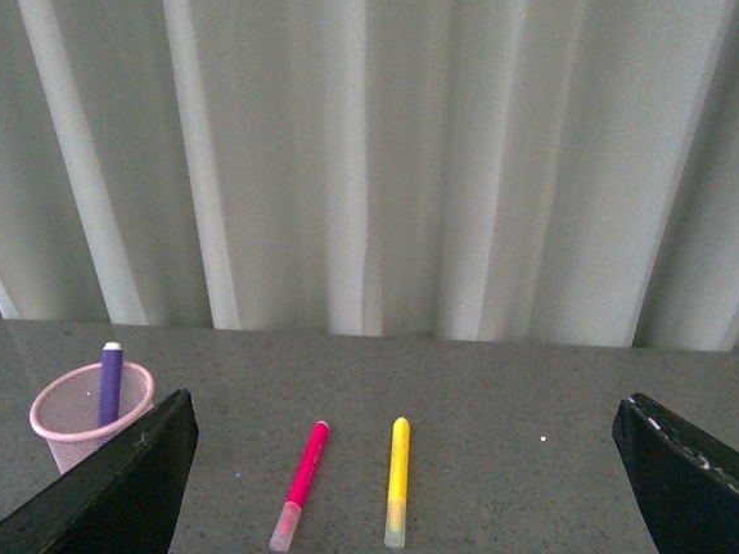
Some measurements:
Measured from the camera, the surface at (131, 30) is 53.2 cm away.
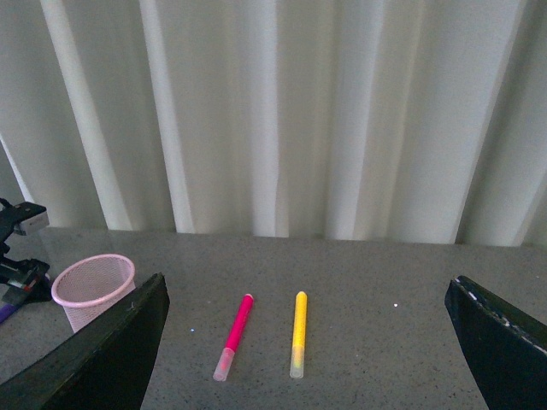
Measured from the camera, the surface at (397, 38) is 48.0 cm away.
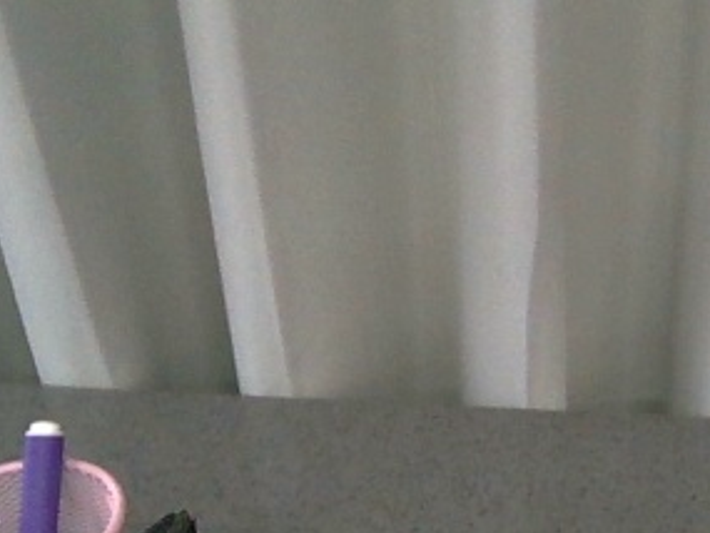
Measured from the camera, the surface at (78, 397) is 70.2 cm away.
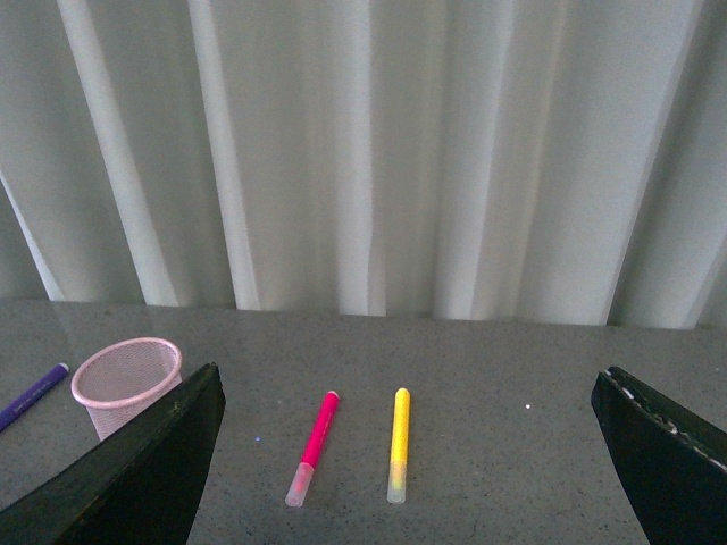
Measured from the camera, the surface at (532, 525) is 36.9 cm away.
